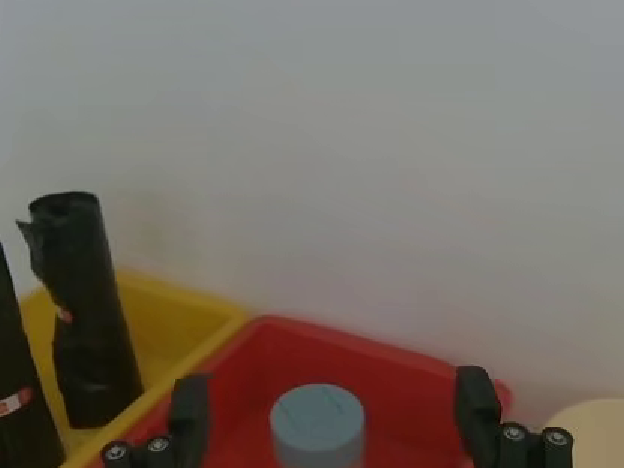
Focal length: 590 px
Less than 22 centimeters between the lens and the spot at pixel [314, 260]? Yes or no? no
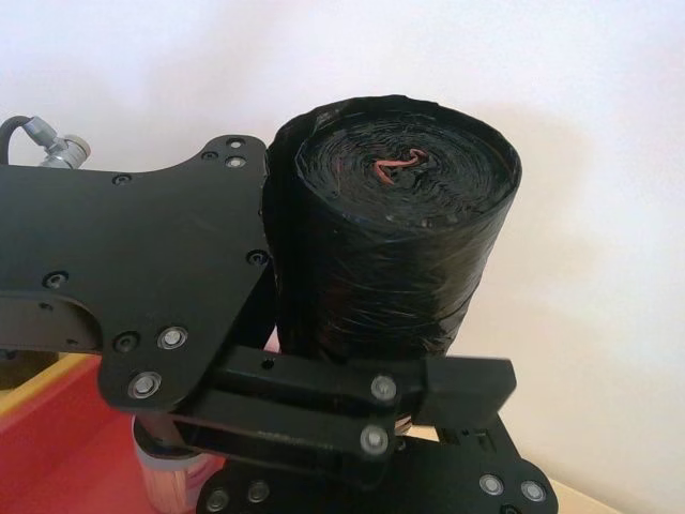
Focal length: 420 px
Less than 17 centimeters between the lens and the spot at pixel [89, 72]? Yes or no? no
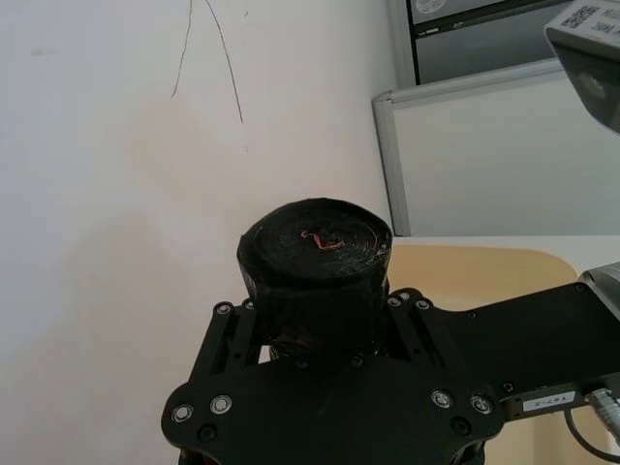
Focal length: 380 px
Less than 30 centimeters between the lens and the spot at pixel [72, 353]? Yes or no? yes
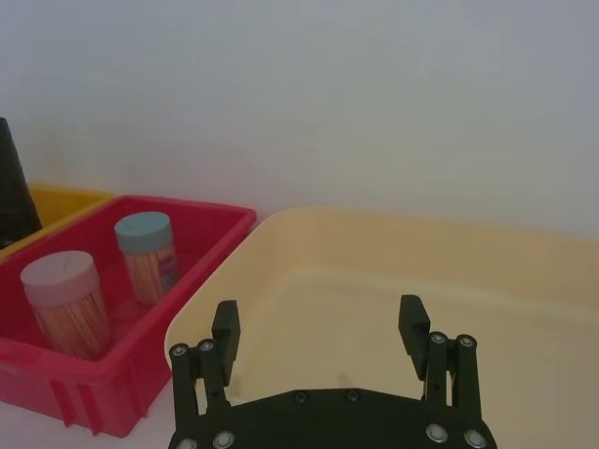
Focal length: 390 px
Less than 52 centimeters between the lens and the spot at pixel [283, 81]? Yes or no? yes
